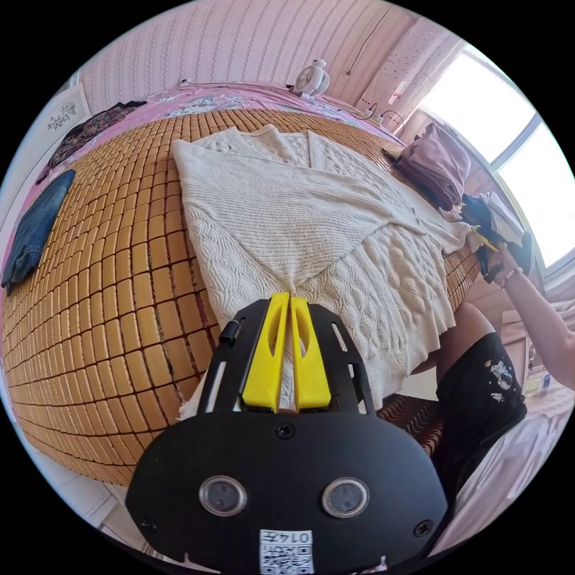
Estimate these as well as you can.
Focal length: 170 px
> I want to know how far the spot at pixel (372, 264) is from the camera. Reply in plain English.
The spot at pixel (372, 264) is at a depth of 23.2 centimeters.
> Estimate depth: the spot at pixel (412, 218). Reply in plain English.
The camera sees the spot at pixel (412, 218) at a depth of 32.9 centimeters.
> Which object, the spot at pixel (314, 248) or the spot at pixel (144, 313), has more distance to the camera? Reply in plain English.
Ranking the spot at pixel (314, 248) and the spot at pixel (144, 313) by depth, the farther comes out as the spot at pixel (314, 248).
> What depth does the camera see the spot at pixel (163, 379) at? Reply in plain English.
As far as I can tell, the spot at pixel (163, 379) is 13.1 centimeters from the camera.
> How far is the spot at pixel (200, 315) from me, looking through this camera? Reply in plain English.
The z-distance from the camera to the spot at pixel (200, 315) is 16.8 centimeters.
